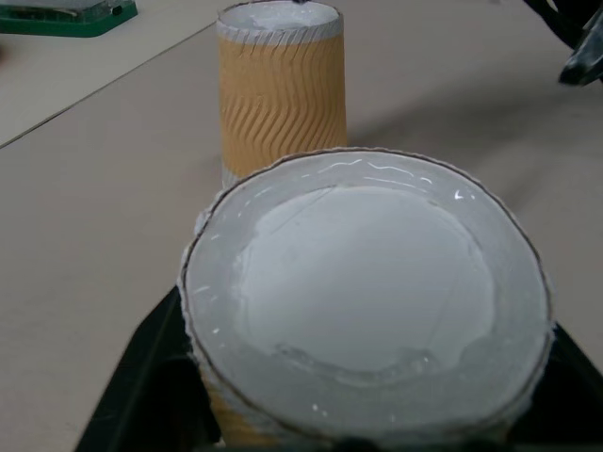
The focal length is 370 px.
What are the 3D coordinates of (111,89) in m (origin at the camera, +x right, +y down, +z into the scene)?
(-0.145, -0.104, 0.284)

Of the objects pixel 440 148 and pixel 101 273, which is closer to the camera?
pixel 101 273

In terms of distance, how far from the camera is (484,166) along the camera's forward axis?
198 mm

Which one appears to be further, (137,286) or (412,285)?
(137,286)

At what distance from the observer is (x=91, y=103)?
0.879 feet

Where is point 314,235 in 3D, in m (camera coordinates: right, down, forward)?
(0.002, 0.002, 0.066)

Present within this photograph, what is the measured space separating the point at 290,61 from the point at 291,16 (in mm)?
19

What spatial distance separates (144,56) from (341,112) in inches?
10.33

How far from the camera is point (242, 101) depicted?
0.141 m

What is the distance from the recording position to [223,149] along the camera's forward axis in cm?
16.1

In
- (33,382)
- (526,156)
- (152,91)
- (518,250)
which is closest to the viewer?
(518,250)

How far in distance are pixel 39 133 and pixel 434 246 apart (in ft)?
0.868

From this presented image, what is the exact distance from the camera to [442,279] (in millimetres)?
61

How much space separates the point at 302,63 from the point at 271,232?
9.0cm

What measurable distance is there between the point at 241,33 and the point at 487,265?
11.1cm

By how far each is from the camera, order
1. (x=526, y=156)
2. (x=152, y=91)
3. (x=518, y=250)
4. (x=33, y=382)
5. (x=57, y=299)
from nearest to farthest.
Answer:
(x=518, y=250) < (x=33, y=382) < (x=57, y=299) < (x=526, y=156) < (x=152, y=91)

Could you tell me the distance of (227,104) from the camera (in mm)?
146

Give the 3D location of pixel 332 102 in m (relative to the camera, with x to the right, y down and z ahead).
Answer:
(0.013, -0.050, 0.149)

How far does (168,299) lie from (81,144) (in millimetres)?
205

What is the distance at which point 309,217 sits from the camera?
68 mm

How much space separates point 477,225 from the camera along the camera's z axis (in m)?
0.065

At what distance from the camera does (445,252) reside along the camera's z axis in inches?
2.48

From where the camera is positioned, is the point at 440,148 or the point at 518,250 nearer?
the point at 518,250
